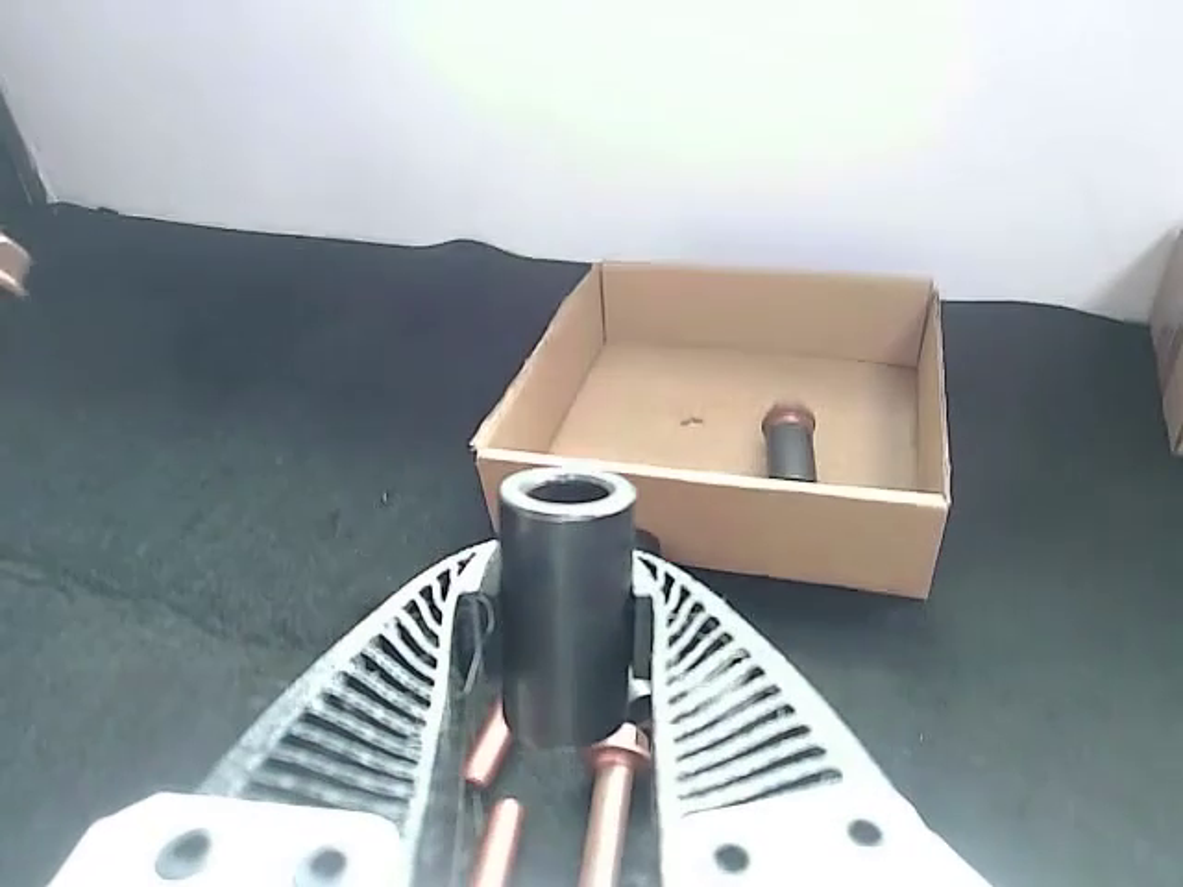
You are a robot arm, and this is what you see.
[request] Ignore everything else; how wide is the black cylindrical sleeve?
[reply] 0.018 m.
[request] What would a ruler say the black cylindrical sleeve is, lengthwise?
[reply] 0.039 m.
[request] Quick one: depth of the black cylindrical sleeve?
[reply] 0.111 m.
